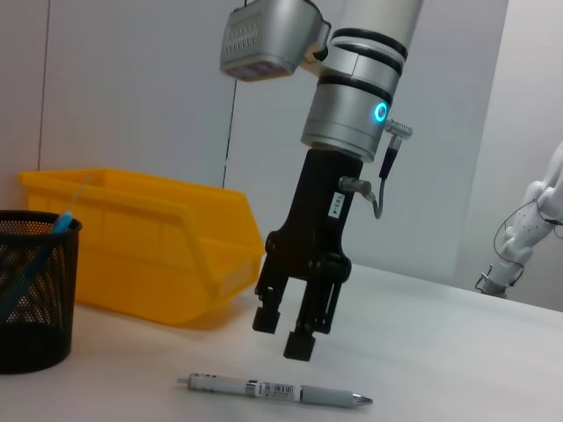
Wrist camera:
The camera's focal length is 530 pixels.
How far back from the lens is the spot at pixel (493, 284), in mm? 2023 mm
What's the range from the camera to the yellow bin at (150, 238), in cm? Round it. 49 cm
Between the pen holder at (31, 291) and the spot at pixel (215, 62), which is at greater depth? the spot at pixel (215, 62)
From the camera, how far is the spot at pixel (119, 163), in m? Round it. 0.68 m
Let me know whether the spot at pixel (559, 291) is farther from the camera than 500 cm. no
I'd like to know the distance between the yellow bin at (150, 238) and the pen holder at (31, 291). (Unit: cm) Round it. 13 cm
